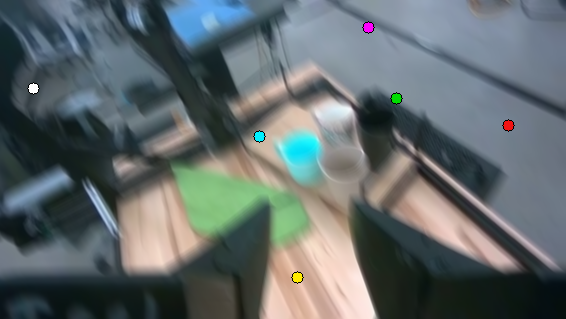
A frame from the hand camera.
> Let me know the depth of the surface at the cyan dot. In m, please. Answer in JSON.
{"answer_m": 0.81}
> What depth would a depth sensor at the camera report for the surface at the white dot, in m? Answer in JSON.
{"answer_m": 3.34}
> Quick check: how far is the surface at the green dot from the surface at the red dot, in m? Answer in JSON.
{"answer_m": 0.68}
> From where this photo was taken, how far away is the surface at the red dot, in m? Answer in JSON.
{"answer_m": 1.68}
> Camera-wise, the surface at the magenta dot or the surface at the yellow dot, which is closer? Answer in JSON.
{"answer": "surface at the yellow dot"}
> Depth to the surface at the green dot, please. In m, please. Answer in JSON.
{"answer_m": 2.04}
